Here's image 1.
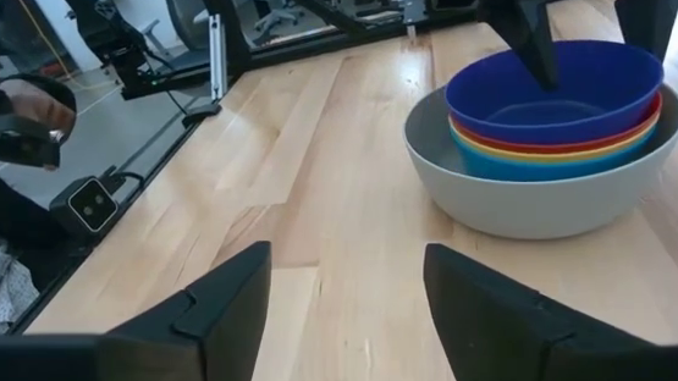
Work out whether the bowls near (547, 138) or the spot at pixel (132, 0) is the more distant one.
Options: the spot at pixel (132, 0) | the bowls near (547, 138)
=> the spot at pixel (132, 0)
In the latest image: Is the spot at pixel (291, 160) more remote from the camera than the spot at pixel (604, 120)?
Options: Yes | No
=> Yes
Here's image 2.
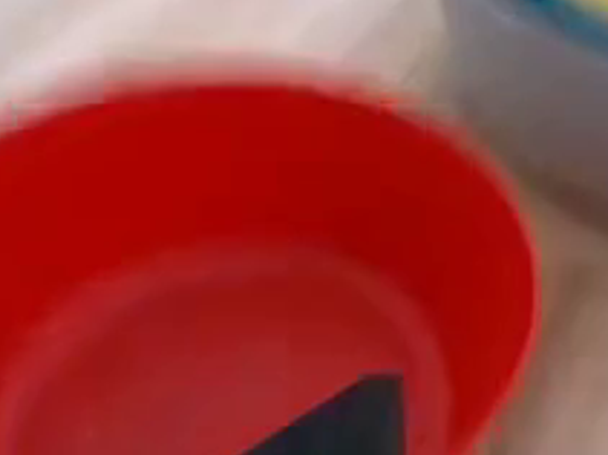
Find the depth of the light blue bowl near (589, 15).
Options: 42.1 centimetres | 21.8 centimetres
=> 21.8 centimetres
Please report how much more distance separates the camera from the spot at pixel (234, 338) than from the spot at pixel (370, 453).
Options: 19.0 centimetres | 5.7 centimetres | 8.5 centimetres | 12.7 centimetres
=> 12.7 centimetres
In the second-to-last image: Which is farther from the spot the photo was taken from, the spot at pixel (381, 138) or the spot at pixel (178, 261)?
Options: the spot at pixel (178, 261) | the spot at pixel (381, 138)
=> the spot at pixel (381, 138)
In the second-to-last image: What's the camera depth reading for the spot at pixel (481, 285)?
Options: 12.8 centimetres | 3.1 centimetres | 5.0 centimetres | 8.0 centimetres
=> 8.0 centimetres
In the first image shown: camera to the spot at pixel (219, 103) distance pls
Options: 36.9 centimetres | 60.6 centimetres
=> 60.6 centimetres
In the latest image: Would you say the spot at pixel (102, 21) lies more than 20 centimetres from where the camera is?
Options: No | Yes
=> Yes
